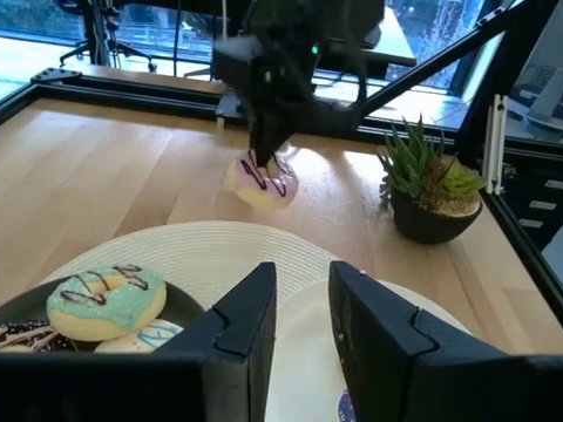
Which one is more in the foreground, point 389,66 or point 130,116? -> point 130,116
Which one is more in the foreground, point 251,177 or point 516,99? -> point 251,177
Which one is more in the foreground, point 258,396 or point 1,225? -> point 258,396
